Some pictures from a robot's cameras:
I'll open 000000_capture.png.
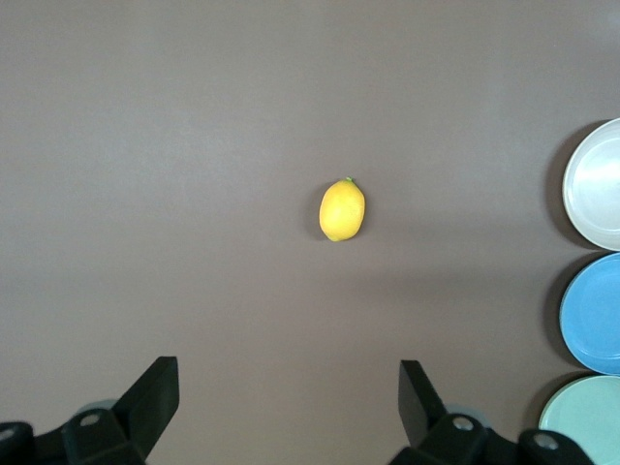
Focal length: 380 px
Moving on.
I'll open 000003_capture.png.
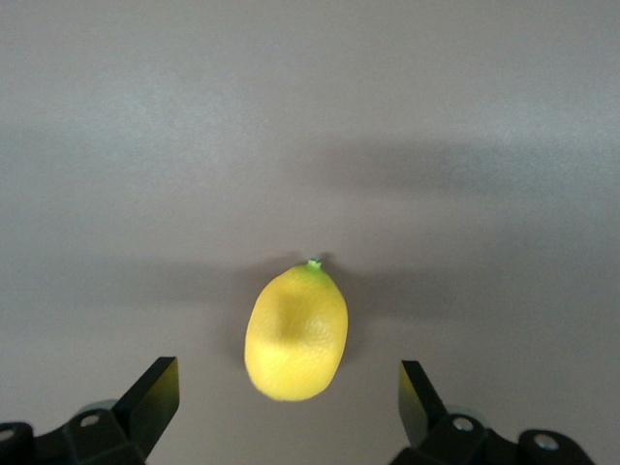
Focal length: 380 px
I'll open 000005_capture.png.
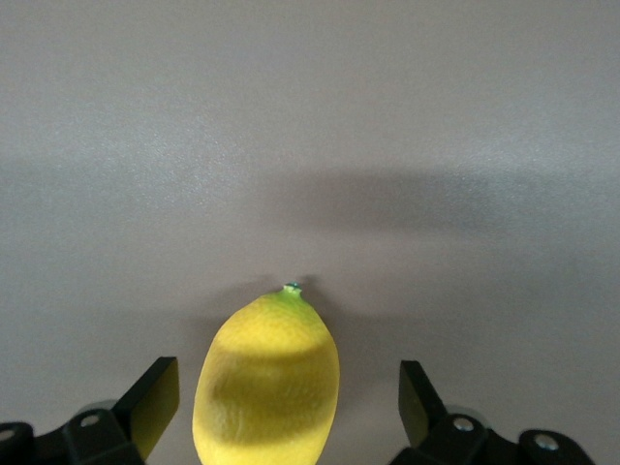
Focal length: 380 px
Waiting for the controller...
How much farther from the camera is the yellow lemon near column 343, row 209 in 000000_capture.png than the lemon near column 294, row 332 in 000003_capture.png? 303 millimeters
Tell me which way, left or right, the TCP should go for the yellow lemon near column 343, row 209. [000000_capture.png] right
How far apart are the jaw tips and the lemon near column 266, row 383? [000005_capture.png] 23 millimeters
